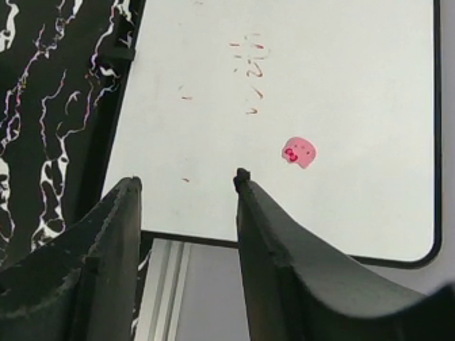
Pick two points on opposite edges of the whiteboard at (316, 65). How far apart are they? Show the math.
True size: about 28.9 cm
Edges: (132, 67), (437, 65)
Size in the image = sqrt((437 - 132)^2 + (67 - 65)^2) = 305 px
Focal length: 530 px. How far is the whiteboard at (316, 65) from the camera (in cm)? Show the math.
Distance = focal length * true size / size in the image = 530 * 28.9 / 305 = 50.2 cm
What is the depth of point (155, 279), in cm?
55.0
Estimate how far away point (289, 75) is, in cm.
50.0
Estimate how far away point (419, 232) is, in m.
0.416
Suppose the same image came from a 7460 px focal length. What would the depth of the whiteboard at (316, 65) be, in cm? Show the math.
Distance = focal length * true size / size in the image = 7460 * 28.9 / 305 = 706.9 cm
